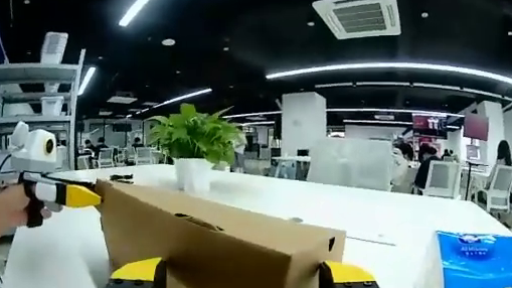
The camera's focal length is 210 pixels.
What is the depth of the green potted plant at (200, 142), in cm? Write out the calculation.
Physical size: about 25.9 cm
Endpoints: (173, 157), (233, 124)
Size in the image = sqrt((233 - 173)^2 + (157 - 124)^2) = 68 px
Distance from the camera = focal length * physical size / size in the image = 210 * 25.9 / 68 = 80.0 cm
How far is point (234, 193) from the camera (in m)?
0.800
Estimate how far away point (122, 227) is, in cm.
19.1
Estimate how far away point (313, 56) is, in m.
3.047
